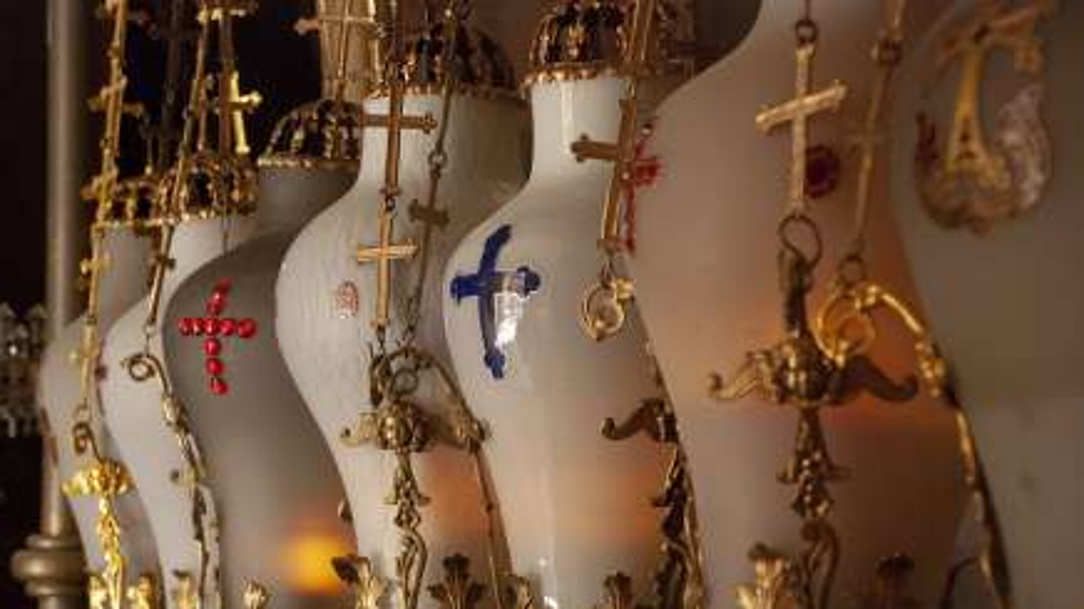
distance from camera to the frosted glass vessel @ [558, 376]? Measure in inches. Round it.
Somewhere near 105in.
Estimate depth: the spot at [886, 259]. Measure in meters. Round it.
Somewhere near 2.33m.
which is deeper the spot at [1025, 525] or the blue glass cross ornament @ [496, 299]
the blue glass cross ornament @ [496, 299]
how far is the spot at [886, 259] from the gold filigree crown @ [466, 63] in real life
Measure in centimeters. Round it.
About 75cm.
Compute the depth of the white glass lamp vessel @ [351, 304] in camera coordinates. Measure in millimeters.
Estimated at 2919mm.
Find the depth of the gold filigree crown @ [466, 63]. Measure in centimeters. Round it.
The depth is 300cm.
